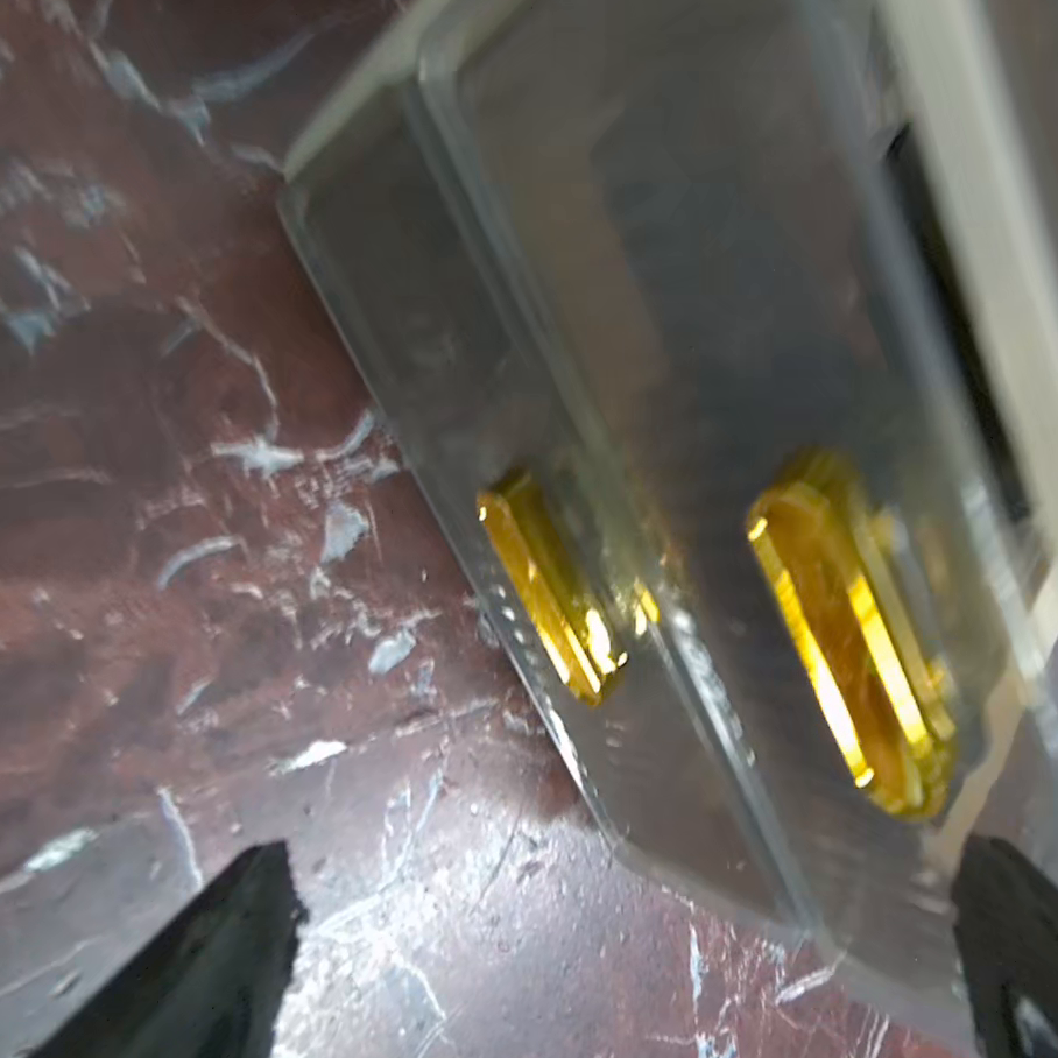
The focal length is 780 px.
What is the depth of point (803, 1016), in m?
0.289
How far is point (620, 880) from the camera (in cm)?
24.1
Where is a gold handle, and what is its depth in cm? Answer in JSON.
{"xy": [512, 505], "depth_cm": 14.9}
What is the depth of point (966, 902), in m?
0.092
